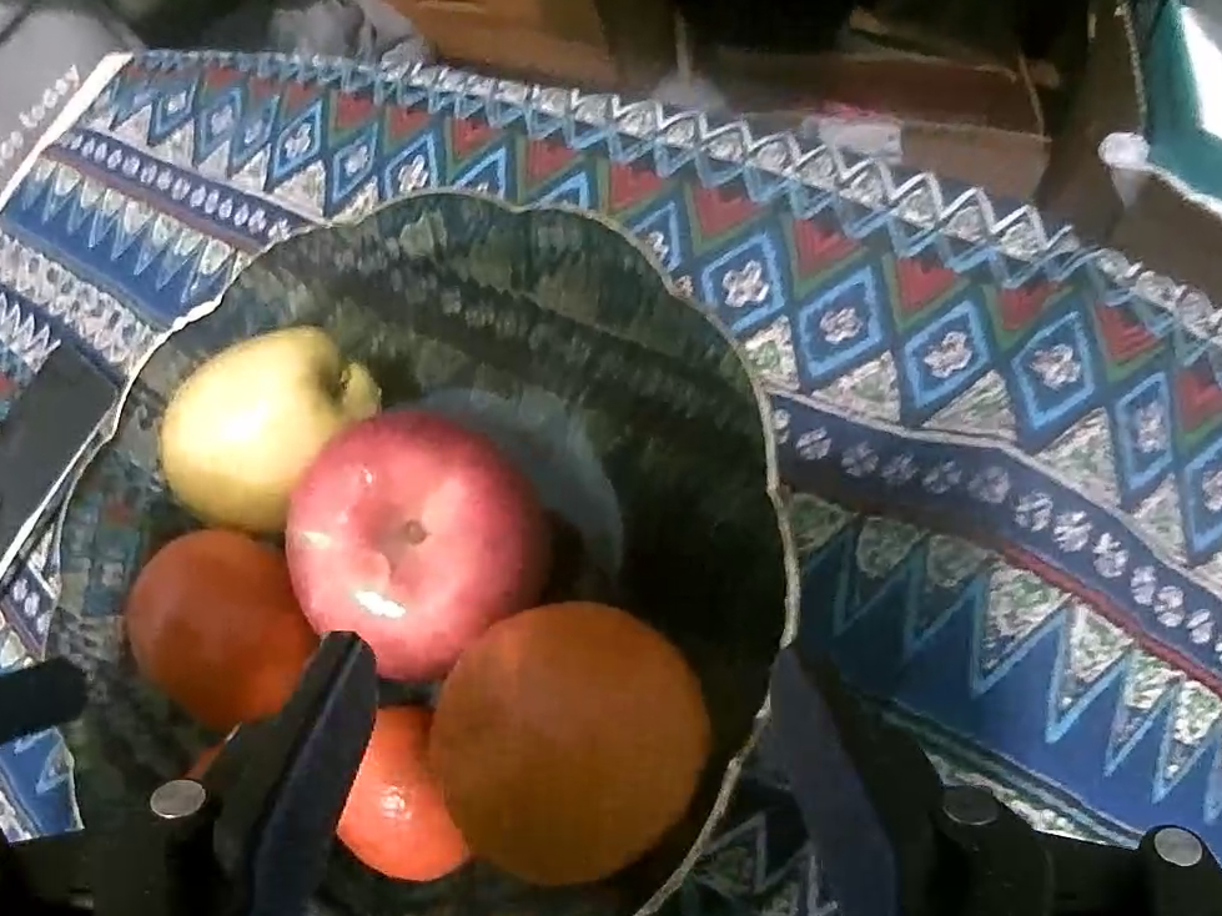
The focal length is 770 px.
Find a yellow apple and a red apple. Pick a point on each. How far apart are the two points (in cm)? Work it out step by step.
Yellow apple: pixel (251, 413), depth ~ 21.0 cm
Red apple: pixel (417, 537), depth ~ 18.1 cm
Difference in the image plane ~ 6.4 cm
Depth difference = 21.0 - 18.1 = 2.9 cm
Distance = sqrt(difference in the image plane**2 + depth difference**2) = sqrt(6.4**2 + 2.9**2) = 7.0 cm
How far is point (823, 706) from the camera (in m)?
0.09
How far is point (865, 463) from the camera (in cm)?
21.0
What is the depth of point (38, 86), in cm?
39.6
